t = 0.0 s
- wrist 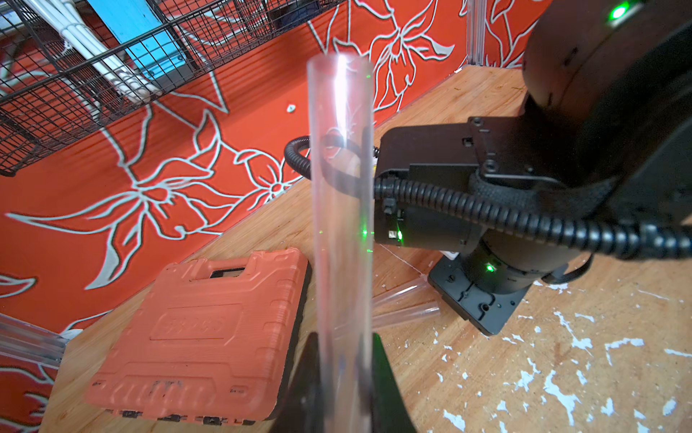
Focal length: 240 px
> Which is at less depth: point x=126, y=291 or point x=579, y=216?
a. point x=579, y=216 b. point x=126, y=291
a.
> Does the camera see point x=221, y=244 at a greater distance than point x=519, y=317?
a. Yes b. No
a.
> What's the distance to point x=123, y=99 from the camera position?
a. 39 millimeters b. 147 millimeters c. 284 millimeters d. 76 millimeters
c.
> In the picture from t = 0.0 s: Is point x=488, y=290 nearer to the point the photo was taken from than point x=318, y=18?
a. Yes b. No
a.
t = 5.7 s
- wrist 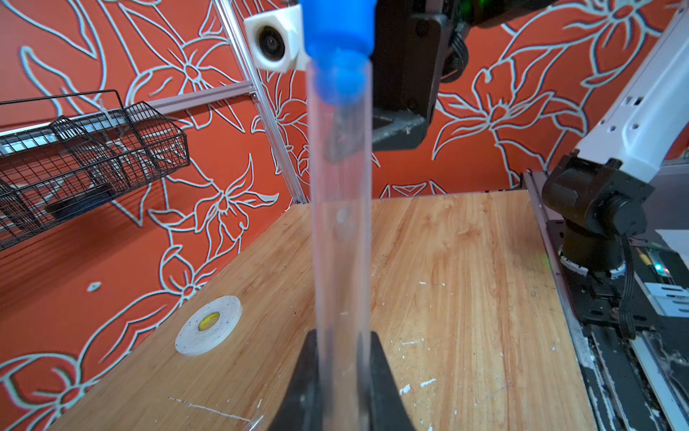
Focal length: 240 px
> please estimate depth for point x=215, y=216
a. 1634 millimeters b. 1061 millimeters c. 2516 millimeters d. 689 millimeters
d.
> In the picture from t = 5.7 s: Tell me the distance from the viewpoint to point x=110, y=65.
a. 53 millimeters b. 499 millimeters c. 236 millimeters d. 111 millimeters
b.
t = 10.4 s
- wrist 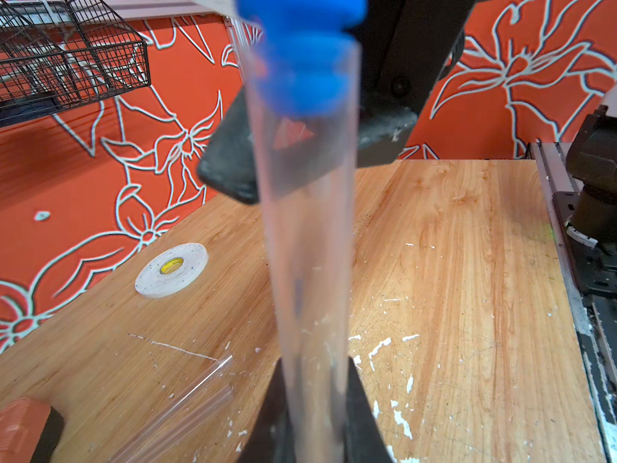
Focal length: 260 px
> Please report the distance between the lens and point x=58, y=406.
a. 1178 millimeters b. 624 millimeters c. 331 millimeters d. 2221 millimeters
c.
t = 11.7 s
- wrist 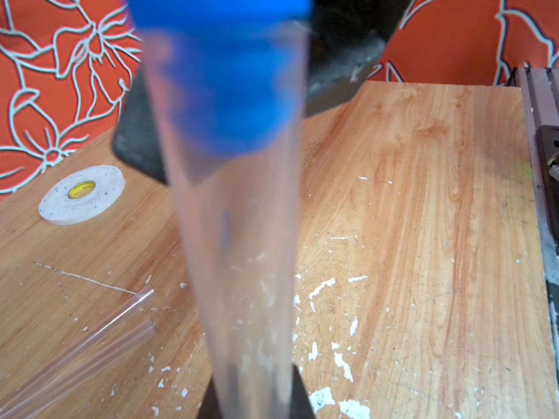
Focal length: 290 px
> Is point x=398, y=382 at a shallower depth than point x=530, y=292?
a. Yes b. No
a.
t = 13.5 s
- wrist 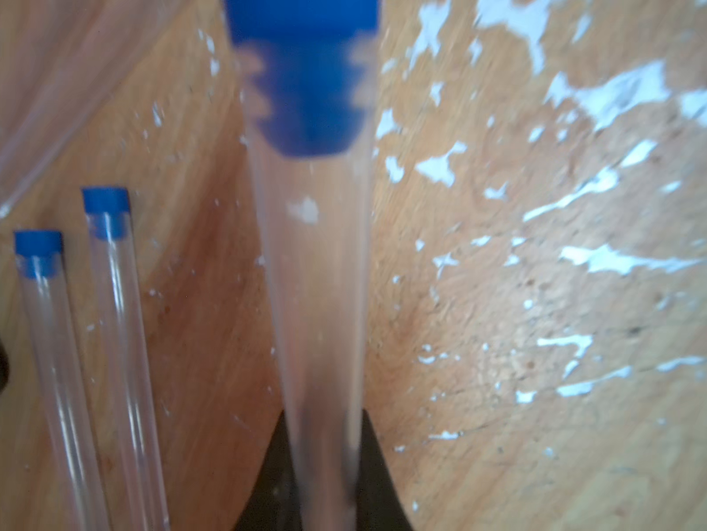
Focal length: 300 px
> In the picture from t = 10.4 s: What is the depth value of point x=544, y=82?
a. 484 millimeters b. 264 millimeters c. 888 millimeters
a.
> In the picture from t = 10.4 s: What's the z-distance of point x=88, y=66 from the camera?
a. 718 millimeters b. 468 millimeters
b.
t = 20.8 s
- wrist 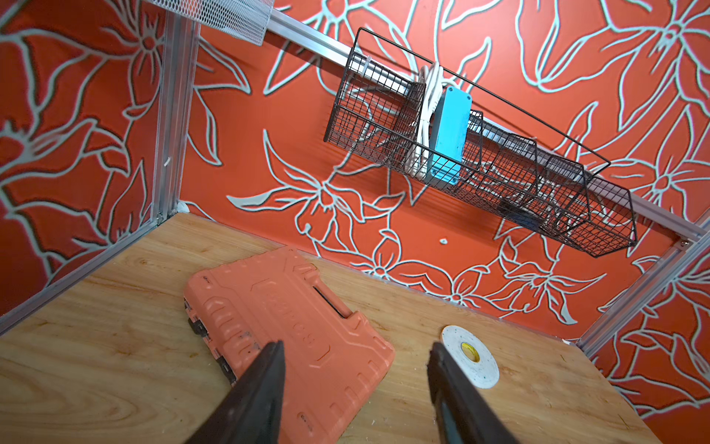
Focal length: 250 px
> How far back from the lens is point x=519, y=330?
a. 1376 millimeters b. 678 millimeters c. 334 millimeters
b.
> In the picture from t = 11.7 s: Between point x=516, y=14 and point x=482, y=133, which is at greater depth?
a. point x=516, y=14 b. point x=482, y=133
a.
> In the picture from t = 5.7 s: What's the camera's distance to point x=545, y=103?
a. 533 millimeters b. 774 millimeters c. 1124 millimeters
a.
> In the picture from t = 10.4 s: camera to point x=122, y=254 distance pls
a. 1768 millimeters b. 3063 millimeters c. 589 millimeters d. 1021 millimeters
c.
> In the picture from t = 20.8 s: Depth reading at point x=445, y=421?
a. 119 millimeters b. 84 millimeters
b.
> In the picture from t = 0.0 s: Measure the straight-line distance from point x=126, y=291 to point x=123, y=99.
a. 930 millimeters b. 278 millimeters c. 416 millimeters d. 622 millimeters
c.
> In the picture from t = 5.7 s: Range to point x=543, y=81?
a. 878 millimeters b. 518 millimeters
b.
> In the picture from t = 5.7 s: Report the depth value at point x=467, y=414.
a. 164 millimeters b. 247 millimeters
b.
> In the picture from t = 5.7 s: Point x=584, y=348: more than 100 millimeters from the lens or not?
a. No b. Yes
b.
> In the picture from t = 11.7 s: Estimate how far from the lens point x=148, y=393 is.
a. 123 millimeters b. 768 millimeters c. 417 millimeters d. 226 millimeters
d.
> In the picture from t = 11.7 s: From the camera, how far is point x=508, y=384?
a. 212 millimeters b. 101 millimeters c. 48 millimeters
a.
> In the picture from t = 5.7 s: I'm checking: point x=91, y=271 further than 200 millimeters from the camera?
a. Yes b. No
a.
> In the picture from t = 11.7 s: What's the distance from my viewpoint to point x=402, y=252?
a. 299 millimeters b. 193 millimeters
a.
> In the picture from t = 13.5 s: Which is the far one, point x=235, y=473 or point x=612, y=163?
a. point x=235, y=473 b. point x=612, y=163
a.
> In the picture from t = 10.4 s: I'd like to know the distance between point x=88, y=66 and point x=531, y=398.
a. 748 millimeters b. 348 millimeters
a.
